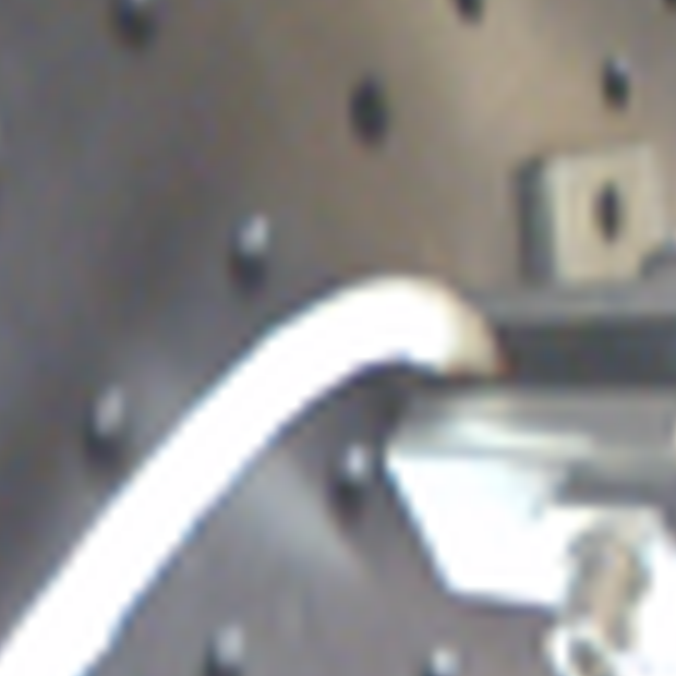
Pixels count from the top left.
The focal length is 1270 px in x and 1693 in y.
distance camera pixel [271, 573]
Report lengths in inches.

5.7 inches.

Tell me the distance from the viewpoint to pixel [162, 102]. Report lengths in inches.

5.4 inches.

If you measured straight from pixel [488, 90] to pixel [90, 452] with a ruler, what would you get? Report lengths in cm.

7.3 centimetres.

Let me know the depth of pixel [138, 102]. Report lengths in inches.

5.3 inches.

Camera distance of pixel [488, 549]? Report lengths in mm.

143 millimetres.

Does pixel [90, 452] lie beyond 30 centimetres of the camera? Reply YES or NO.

NO.

